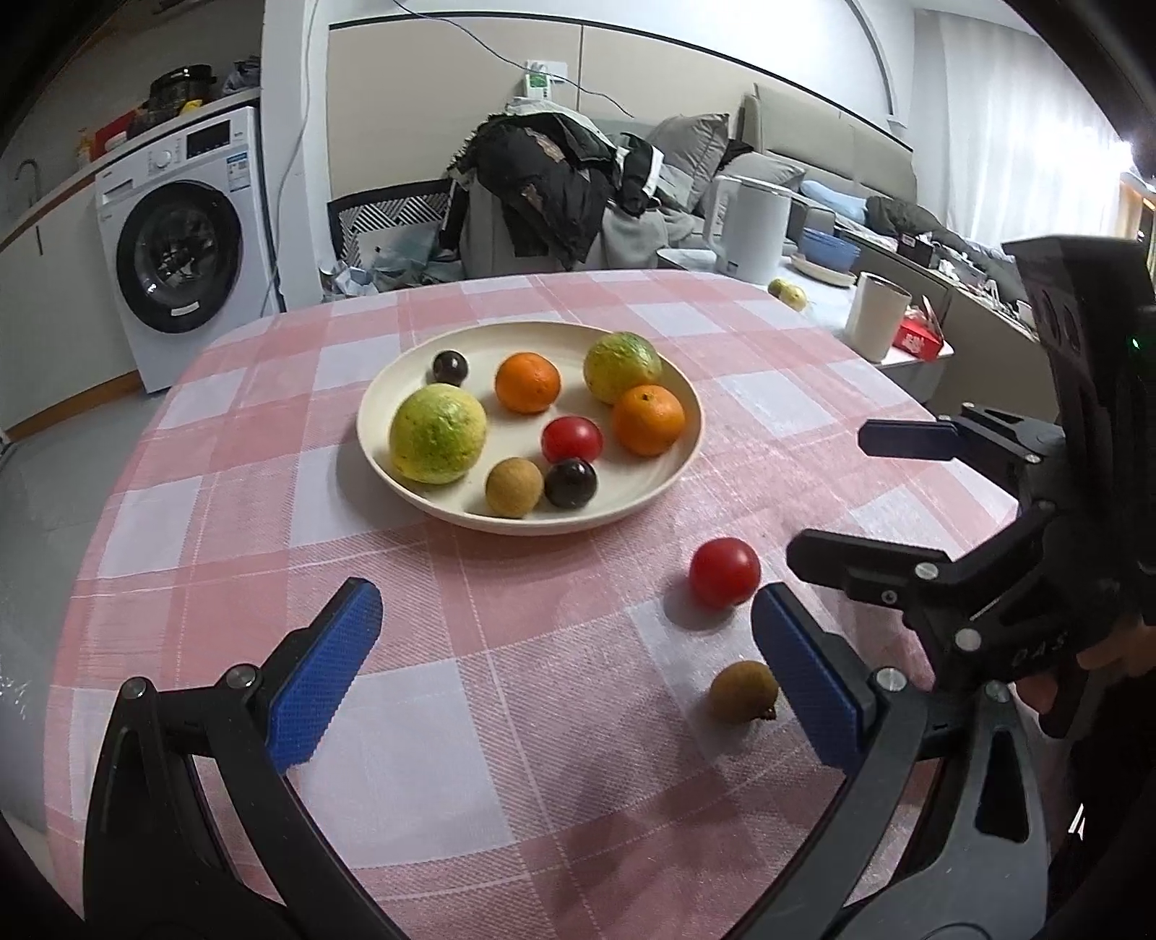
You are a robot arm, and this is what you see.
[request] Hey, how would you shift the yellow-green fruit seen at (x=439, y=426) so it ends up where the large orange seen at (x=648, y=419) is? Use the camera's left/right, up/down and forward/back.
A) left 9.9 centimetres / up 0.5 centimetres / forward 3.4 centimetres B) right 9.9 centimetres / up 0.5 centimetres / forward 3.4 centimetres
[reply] B
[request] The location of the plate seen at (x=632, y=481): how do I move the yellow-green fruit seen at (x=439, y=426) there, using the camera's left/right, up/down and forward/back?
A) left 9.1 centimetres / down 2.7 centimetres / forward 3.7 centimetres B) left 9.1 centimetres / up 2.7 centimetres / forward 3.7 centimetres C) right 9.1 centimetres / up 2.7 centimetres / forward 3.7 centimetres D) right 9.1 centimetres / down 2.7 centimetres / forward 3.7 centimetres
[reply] D
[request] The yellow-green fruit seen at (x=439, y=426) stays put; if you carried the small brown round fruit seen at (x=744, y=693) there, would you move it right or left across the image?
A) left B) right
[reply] A
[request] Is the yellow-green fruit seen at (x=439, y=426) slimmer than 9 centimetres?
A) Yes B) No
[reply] A
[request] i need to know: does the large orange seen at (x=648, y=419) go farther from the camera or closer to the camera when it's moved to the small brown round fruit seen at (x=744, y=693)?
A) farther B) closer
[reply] B
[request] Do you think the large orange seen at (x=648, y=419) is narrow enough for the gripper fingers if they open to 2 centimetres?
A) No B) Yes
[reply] A
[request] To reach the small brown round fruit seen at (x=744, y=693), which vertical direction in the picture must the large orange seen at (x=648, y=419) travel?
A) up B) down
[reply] B
